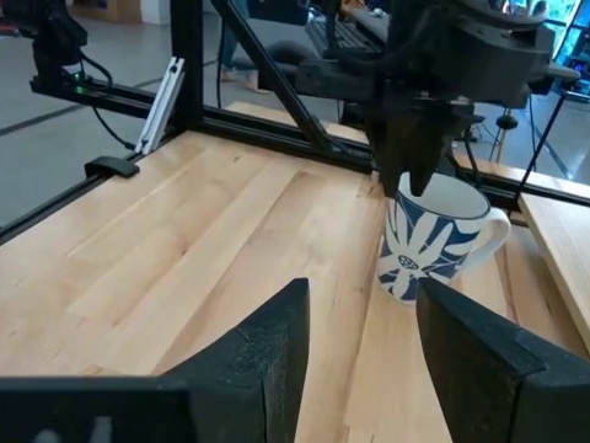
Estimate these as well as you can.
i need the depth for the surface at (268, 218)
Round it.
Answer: Approximately 0.47 meters
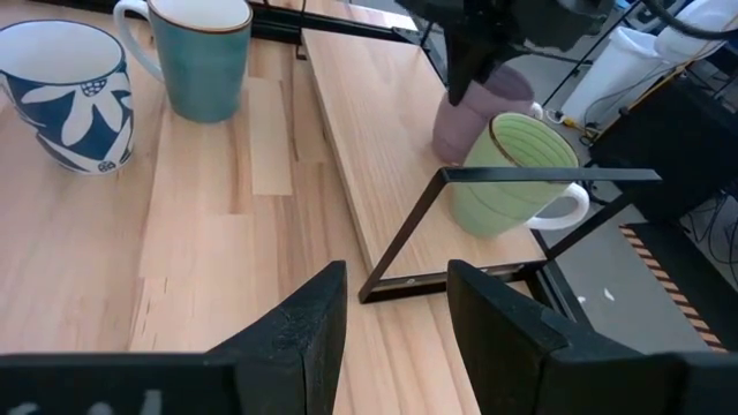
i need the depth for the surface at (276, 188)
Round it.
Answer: Approximately 0.40 meters
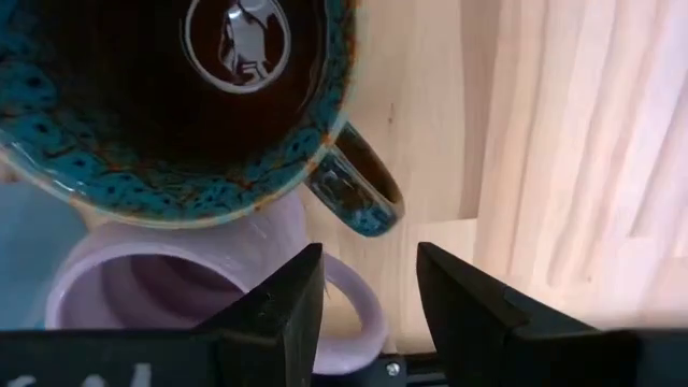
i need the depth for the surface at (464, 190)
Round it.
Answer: Approximately 0.22 meters
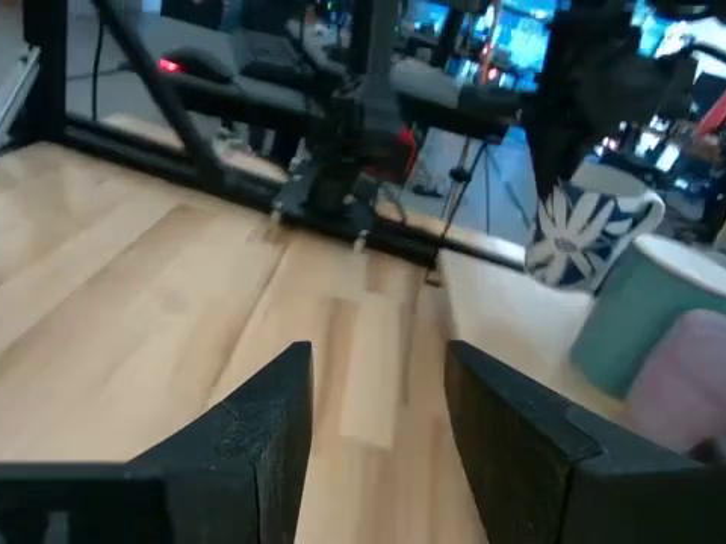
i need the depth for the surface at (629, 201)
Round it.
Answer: Approximately 0.44 meters
